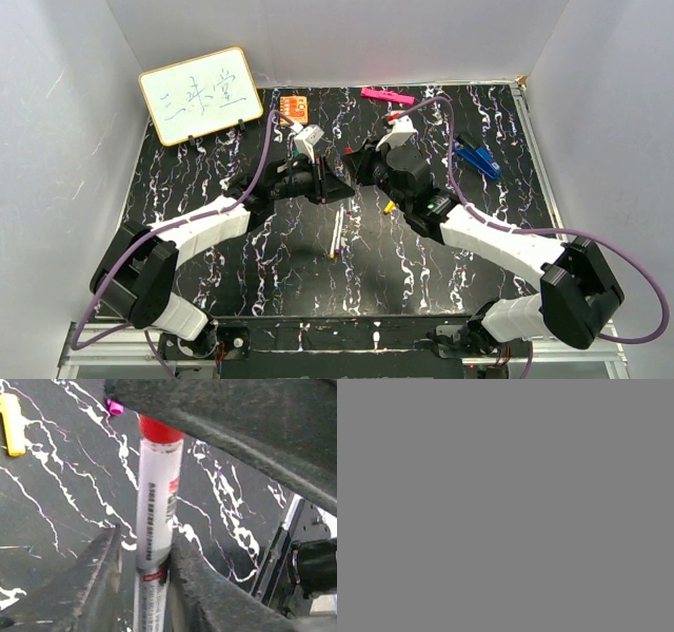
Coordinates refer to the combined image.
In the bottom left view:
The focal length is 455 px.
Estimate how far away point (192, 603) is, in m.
0.088
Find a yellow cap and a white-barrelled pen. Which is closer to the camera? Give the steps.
Yellow cap: pixel (13, 424), depth ≈ 31.1 cm
White-barrelled pen: pixel (155, 516), depth ≈ 11.6 cm
Depths: 11.6 < 31.1
Answer: white-barrelled pen
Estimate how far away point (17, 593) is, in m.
0.292
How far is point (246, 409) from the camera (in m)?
0.089
